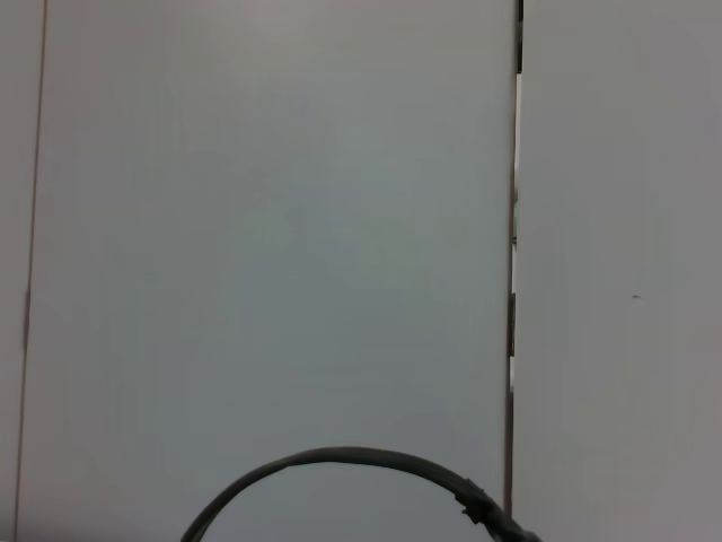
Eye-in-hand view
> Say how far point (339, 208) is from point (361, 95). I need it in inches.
3.3 in
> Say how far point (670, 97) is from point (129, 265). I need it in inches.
16.2 in
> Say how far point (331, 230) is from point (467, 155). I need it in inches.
4.4 in
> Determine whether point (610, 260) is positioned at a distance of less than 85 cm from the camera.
yes
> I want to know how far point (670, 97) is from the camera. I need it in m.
0.442 m
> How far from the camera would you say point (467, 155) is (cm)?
47.7 cm
